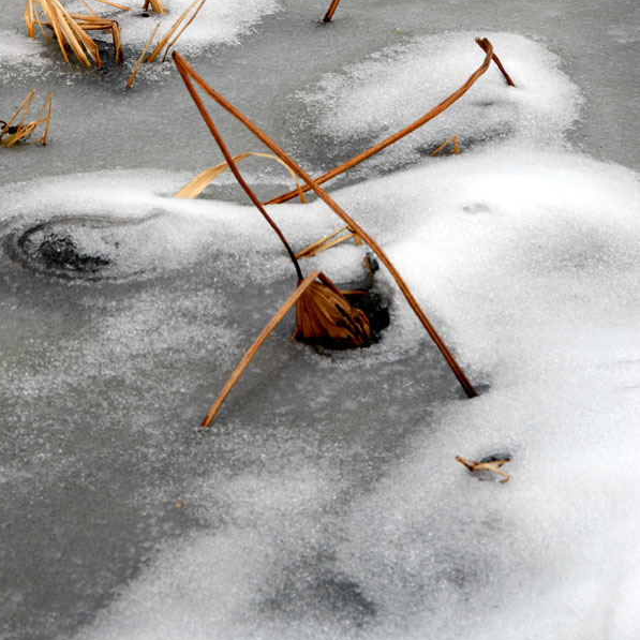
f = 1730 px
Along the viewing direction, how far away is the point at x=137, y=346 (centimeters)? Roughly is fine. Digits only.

165

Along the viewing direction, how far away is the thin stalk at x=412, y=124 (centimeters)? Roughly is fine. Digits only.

170

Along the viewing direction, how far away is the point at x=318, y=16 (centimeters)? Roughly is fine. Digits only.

217

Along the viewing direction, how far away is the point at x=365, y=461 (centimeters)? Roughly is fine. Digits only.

152

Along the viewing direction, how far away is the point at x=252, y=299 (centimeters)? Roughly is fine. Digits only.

170

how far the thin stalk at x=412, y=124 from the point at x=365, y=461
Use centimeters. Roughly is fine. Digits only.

35

